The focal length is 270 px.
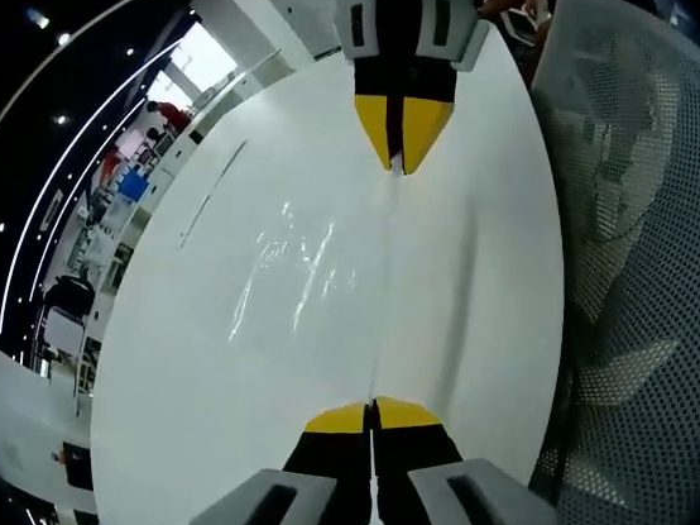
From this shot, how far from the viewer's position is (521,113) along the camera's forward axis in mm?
216

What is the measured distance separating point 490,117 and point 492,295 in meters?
0.21

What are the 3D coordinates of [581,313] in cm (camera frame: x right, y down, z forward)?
(14.7, 3.0, 12.0)

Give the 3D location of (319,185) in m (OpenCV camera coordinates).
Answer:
(-0.037, -0.092, 0.309)

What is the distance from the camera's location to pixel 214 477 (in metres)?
0.18

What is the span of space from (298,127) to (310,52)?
482.5 cm

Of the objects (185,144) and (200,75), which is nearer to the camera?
(185,144)

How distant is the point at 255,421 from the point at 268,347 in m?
0.07

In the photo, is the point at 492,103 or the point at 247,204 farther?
the point at 247,204

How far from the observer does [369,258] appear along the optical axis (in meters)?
0.22

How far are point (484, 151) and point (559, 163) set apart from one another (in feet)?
0.24

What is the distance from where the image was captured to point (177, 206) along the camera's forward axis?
25.86 inches

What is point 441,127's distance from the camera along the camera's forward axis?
13.3 cm

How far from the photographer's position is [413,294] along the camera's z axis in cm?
18.5

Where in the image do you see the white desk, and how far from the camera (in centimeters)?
(192,390), 25.8 centimeters

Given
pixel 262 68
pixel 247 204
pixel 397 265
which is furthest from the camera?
pixel 262 68

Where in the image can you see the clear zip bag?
(319, 268)

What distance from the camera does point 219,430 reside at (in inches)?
8.29

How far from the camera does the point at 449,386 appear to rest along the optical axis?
14.3cm
